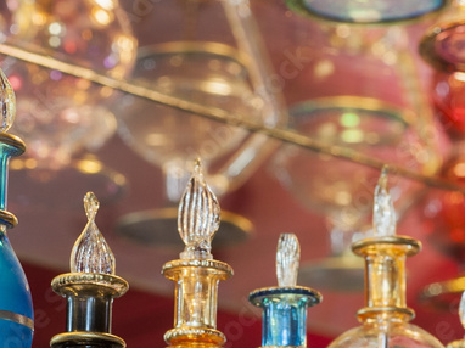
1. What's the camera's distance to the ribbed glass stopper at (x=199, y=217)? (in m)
approx. 0.721 m
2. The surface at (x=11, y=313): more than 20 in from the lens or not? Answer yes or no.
yes
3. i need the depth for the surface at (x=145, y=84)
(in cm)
approx. 97.5 cm
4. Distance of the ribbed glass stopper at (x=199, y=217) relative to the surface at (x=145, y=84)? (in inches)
approx. 10.3 in
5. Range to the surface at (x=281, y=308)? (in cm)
approx. 74.2 cm
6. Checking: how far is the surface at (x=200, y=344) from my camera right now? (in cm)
approx. 70.4 cm
